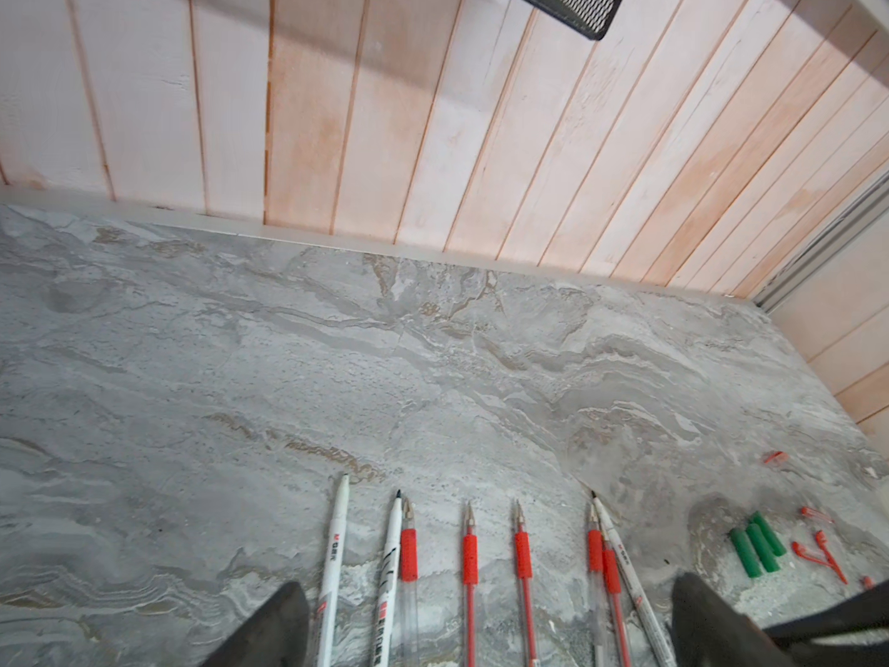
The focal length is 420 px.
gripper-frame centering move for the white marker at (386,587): left: 2.5in and down: 5.8in
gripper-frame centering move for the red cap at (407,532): left: 2.2in and down: 5.4in
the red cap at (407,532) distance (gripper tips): 8.0in
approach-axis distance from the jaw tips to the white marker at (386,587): 4.2in
